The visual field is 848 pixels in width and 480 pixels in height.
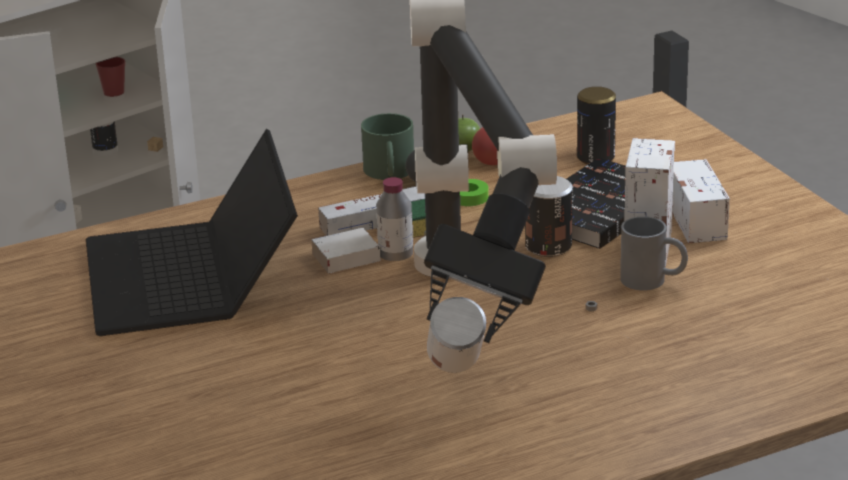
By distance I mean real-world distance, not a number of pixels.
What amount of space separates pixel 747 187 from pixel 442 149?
2.000 ft

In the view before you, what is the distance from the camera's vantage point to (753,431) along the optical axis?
247.4 cm

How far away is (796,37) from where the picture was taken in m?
5.999

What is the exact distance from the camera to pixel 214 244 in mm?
2955

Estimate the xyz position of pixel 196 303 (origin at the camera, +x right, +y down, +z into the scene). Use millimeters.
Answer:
(-342, 95, 2791)

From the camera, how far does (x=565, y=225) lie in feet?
9.480

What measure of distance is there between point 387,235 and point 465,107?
8.994 ft

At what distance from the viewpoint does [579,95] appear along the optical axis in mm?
3152

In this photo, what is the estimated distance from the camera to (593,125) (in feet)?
10.330

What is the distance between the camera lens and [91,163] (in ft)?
15.001

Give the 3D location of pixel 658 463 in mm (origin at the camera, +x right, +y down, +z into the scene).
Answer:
(305, 291, 2417)

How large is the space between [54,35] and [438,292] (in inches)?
87.08

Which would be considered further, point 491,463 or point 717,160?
point 717,160

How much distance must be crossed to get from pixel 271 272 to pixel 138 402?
39.2cm

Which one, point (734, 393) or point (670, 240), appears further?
point (670, 240)

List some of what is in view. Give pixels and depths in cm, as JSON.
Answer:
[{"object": "laptop", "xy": [193, 256], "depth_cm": 292.0}, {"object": "can", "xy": [596, 124], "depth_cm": 314.7}]

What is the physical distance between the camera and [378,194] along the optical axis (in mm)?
3117
